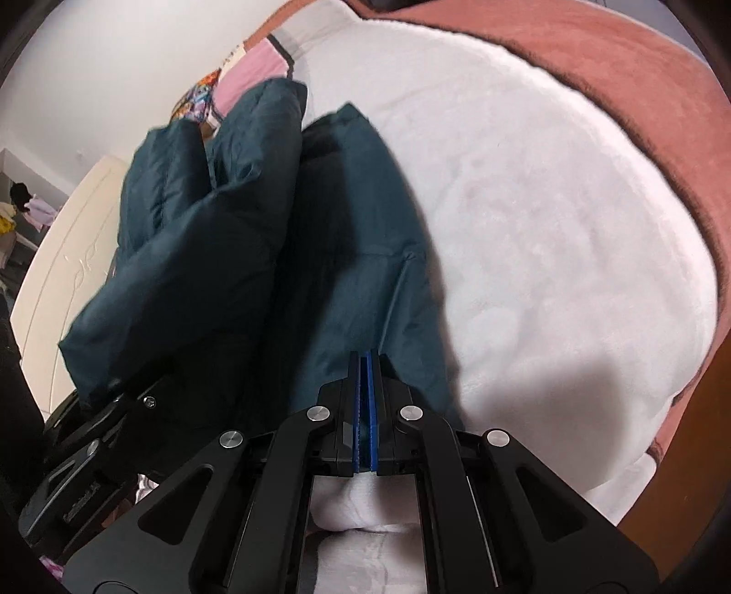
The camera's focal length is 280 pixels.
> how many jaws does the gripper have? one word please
two
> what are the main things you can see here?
dark teal padded fabric, white blanket with pinkish edge, black gripper
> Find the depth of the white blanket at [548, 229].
4.7 in
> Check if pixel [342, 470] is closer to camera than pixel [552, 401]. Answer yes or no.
Yes
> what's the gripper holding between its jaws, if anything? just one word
nothing
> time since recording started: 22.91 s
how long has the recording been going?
22.91 seconds
